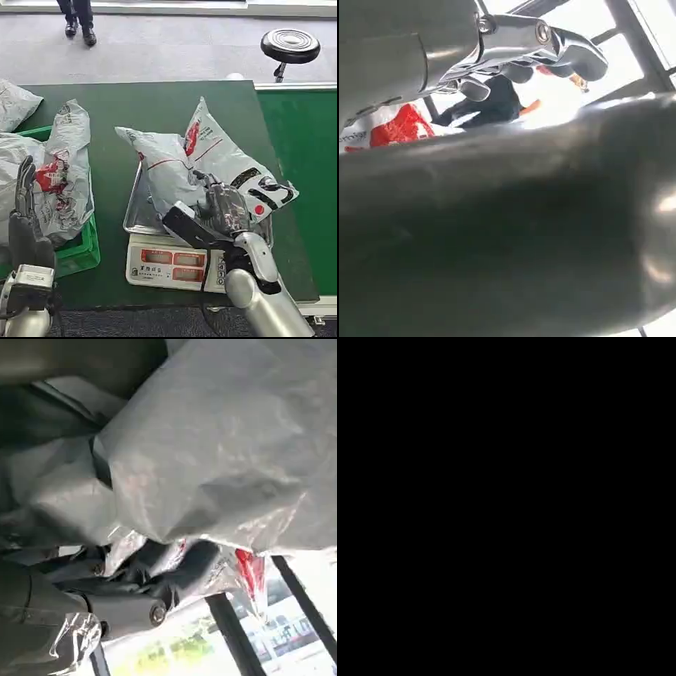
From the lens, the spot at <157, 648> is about three hundred seventy-two centimetres away.
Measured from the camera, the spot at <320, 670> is three hundred one centimetres away.
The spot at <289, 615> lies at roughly three hundred twenty-six centimetres from the camera.
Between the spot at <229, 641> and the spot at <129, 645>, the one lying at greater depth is the spot at <129, 645>.
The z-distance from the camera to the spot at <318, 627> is three hundred eleven centimetres.
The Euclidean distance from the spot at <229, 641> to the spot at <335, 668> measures ninety centimetres.
